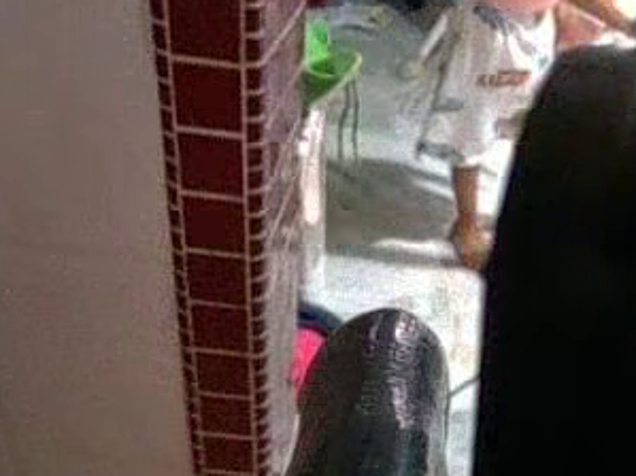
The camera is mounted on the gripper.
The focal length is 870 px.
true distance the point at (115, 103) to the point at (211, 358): 22.9 centimetres
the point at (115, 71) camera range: 61.5 centimetres
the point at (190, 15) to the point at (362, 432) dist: 53.6 centimetres
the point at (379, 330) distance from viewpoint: 9.2 centimetres
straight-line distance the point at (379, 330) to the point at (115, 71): 55.3 centimetres
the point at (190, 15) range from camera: 57.9 centimetres
